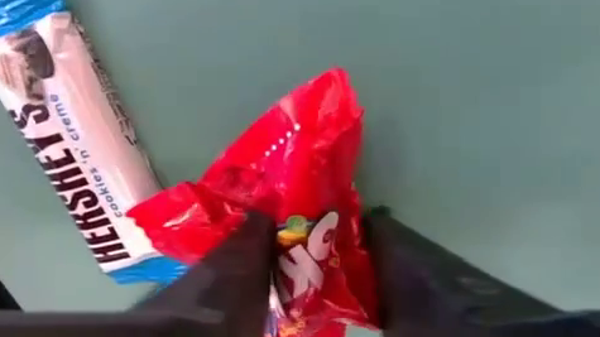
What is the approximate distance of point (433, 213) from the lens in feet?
0.37

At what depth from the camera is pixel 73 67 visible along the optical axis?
108 mm

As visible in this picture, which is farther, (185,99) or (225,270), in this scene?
(185,99)

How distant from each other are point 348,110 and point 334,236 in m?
0.03

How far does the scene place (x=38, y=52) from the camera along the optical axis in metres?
0.10

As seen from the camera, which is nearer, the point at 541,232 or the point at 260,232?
the point at 260,232

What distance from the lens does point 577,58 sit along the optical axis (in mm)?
89

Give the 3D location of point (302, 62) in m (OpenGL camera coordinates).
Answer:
(0.000, 0.026, -0.100)

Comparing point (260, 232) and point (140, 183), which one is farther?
point (140, 183)

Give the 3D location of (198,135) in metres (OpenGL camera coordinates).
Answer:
(-0.029, 0.009, -0.115)

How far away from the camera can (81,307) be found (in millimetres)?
165

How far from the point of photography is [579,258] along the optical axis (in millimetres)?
111

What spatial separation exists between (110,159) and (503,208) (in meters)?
0.11

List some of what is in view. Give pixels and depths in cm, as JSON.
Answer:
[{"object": "blue-and-white bar", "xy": [61, 114], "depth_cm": 11.1}, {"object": "red candy packet", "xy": [303, 177], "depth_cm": 9.0}]

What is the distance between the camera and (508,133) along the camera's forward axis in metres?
0.10

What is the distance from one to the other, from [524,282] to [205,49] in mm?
108

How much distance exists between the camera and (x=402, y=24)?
9.2 cm

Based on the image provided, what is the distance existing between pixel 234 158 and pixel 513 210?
0.240 feet
